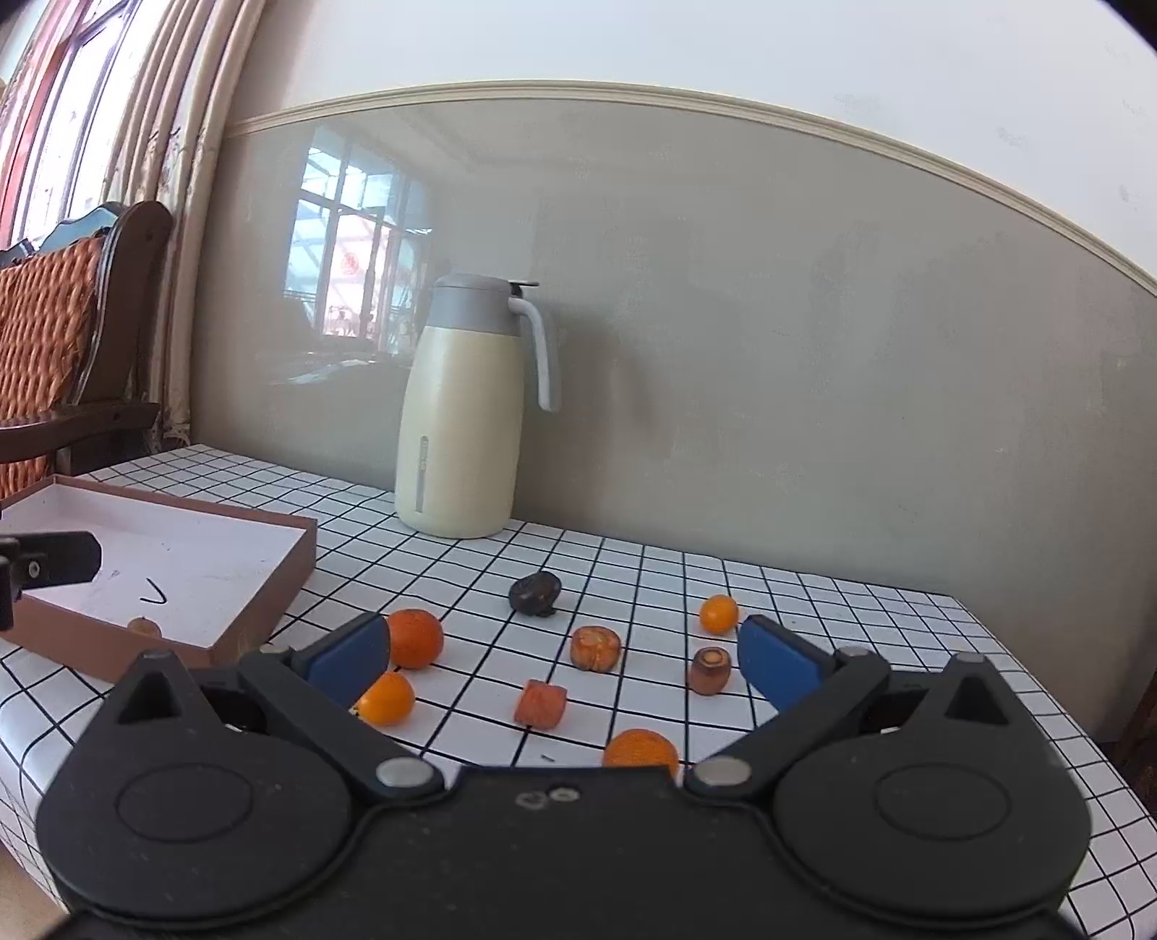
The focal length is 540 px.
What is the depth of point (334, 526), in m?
0.53
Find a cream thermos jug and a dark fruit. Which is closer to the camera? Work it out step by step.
Cream thermos jug: at (460, 432), depth ≈ 52.6 cm
Dark fruit: at (536, 592), depth ≈ 41.6 cm
Compare the depths: 41.6 < 52.6
Closer: dark fruit
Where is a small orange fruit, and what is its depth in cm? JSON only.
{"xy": [416, 631], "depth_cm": 32.1}
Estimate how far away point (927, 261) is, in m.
0.52
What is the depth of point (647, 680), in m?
0.36
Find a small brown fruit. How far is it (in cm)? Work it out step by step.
Position in the image: (596, 648)
Endpoints: (570, 645), (619, 652)
Span in the image = √((619 - 570)² + (652 - 645)²) = 49 px
True span ≈ 3.4 cm
Depth = focal length × true span / span in the image = 540 × 3.4 / 49 = 37.5 cm
